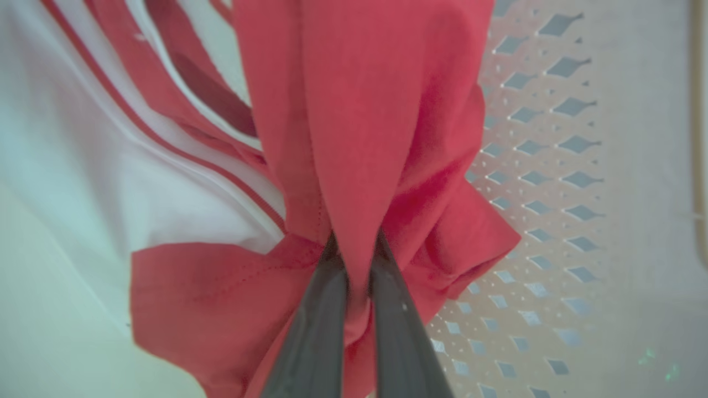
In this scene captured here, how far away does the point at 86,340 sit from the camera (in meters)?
0.116

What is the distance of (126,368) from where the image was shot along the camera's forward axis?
0.411 feet

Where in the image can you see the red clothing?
(359, 137)

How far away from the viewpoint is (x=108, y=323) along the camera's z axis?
11.9 cm

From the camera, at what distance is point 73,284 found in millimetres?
110

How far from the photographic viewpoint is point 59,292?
0.108 metres

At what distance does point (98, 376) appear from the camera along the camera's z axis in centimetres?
12.0

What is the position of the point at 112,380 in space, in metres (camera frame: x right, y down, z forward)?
(-0.118, 0.081, 0.123)

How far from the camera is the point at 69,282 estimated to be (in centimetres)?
10.9

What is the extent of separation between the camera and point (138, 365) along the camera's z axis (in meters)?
0.127
